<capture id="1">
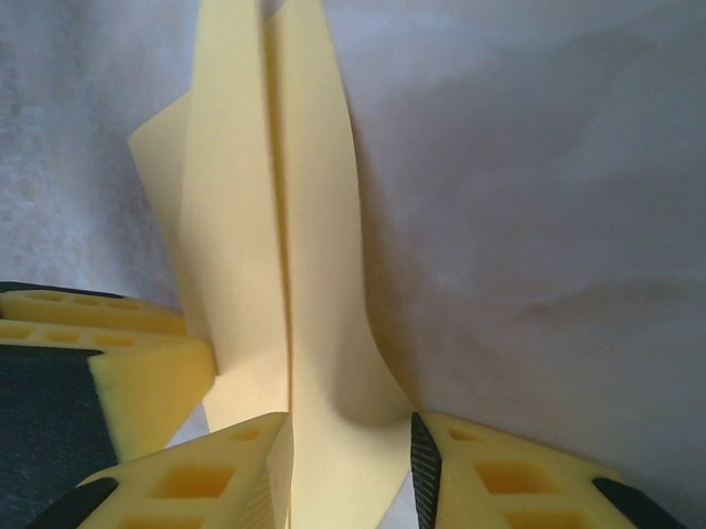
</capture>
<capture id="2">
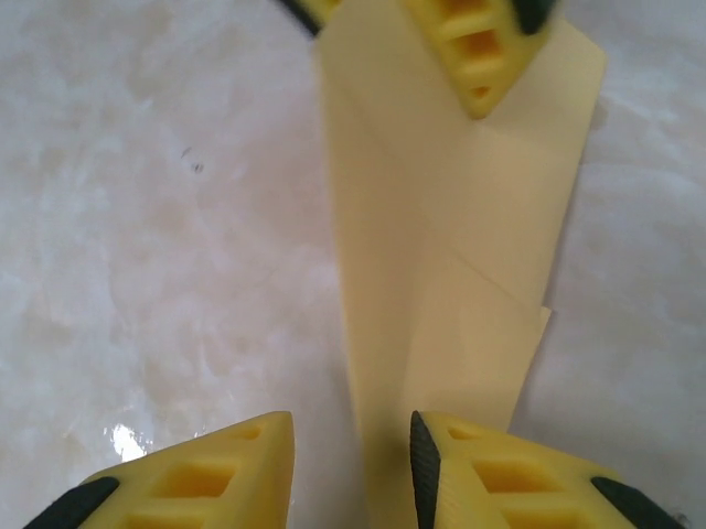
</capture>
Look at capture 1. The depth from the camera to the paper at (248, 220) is 112 mm.
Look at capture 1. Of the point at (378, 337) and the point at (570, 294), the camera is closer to the point at (570, 294).
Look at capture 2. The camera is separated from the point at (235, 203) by 153 mm.
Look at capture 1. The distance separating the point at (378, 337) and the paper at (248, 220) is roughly 46 mm.
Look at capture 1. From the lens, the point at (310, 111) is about 90 mm away.
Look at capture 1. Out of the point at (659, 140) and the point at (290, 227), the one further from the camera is the point at (290, 227).
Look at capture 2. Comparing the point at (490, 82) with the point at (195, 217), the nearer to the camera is the point at (490, 82).
